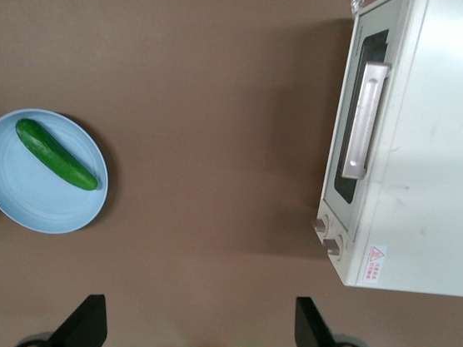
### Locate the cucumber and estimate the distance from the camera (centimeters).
(x=55, y=152), 54 cm

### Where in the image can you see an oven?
(x=430, y=152)

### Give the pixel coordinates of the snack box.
not in view

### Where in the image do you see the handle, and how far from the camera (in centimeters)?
(x=365, y=121), 37 cm

